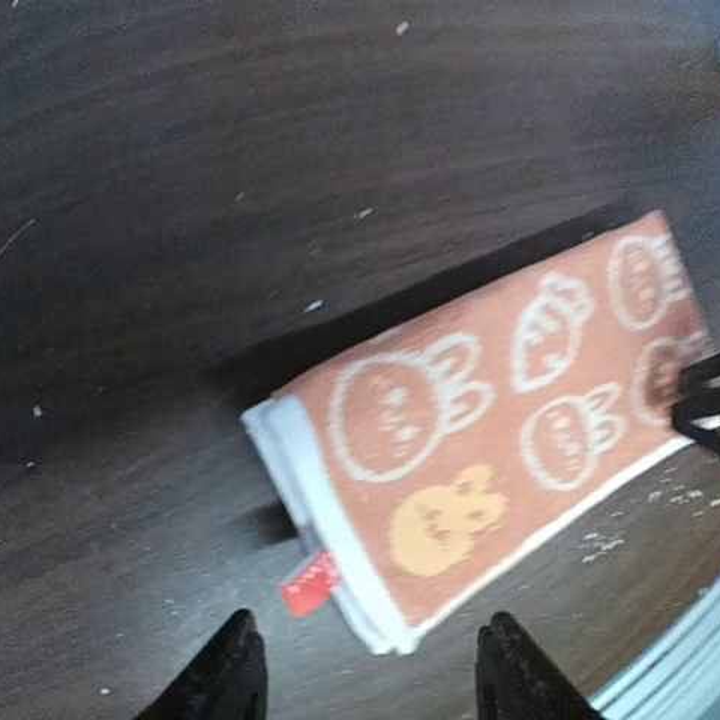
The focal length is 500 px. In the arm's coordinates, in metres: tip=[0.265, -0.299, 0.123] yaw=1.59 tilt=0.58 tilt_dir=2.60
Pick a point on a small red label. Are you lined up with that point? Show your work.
Small red label: pixel (309, 588)
Spot straight below the gripper: (279, 517)
Offset right in the picture ≈ 0.009 m
Offset up in the picture ≈ -0.025 m
Picture right, in the arm's axes = (cos(yaw), sin(yaw)) = (cos(1.59), sin(1.59)) = (-0.019, 1.000)
Picture up, in the arm's axes = (-sin(yaw), cos(yaw)) = (-1.000, -0.019)
Move = offset right × picture right + offset up × picture up = 0.009 × (-0.019, 1.000) + (-0.025) × (-1.000, -0.019) = (0.025, 0.009) m
Goal = tip + move = (0.265, -0.299) + (0.025, 0.009) = (0.290, -0.290) m
Length of the move = √(0.025² + 0.009²) = 0.027 m
Lined up (within 0.02 m)? 0.027 ≥ 0.02, so no
